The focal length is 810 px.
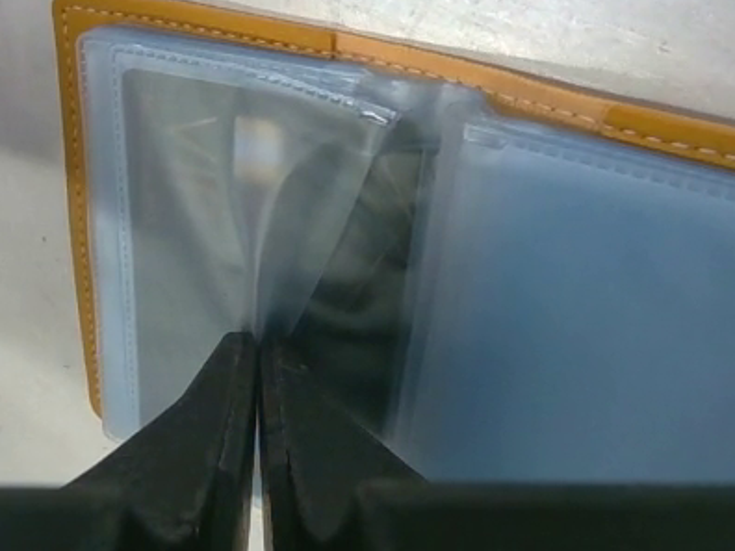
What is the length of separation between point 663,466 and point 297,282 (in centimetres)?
6.3

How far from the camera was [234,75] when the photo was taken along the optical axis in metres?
0.131

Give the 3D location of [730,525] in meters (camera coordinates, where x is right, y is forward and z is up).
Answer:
(0.015, 0.035, -0.010)

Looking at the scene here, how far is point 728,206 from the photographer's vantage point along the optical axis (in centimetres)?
10.8

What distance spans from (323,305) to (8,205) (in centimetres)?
9.3

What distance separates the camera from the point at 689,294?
11.4 cm

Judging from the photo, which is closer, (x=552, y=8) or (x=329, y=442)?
(x=329, y=442)

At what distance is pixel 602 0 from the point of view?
109 millimetres

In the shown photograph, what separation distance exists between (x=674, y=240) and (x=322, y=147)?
53 mm

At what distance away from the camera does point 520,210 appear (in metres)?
0.120

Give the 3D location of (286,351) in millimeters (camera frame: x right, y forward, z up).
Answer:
(-14, 134, -13)

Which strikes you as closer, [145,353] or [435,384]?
[435,384]

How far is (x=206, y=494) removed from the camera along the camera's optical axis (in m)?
0.077

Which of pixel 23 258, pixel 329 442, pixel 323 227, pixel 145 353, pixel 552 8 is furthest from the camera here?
pixel 23 258

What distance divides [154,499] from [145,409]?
10.7cm

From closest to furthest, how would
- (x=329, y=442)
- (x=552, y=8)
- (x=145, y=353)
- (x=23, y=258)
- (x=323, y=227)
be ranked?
(x=329, y=442) < (x=552, y=8) < (x=323, y=227) < (x=145, y=353) < (x=23, y=258)

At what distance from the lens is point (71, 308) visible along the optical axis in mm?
190

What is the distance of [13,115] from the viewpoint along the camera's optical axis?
0.561ft

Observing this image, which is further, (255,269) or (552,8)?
(255,269)

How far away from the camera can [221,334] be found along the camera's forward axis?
153 millimetres

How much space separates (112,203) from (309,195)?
4.6 cm

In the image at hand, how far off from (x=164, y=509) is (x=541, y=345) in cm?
7.2

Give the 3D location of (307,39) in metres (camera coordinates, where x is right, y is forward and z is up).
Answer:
(-0.010, 0.130, 0.038)
